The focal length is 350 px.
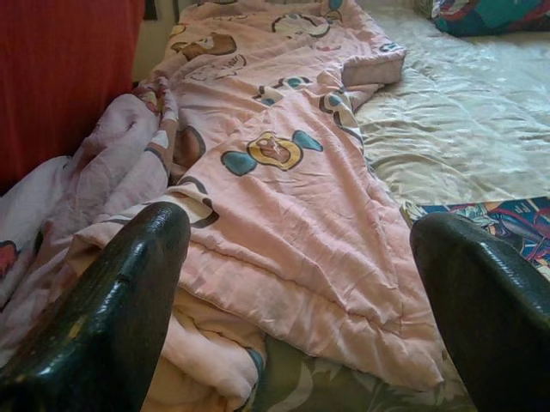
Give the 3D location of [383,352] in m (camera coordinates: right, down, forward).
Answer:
(0.102, 0.137, 0.321)

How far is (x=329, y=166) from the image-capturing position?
46.9cm

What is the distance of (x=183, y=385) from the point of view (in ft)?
0.858

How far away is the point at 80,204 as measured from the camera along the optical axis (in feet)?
1.182

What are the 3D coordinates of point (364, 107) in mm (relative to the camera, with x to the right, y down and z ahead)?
(184, -203, 706)

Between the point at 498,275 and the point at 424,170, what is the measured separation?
0.528 m

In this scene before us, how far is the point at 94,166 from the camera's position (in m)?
0.397

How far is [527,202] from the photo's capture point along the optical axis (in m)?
0.471

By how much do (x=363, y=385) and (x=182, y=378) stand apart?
0.183 meters

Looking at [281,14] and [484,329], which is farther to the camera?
[281,14]

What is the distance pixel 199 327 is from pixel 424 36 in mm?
1222

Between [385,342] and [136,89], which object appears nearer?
[385,342]

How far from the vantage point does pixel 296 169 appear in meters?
0.455

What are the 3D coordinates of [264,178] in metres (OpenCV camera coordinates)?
(-0.014, -0.034, 0.429)

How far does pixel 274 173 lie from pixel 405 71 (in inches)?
25.22

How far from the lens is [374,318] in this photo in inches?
13.14

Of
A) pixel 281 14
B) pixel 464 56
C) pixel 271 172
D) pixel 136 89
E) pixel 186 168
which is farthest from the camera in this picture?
pixel 281 14

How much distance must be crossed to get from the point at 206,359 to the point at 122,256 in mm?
226

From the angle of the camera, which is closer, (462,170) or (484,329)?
(484,329)

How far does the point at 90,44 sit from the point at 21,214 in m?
0.252

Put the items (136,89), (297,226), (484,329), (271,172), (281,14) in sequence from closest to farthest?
(484,329) < (297,226) < (271,172) < (136,89) < (281,14)

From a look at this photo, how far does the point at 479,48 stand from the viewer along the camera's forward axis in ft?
3.446

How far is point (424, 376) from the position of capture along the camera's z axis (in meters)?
0.312
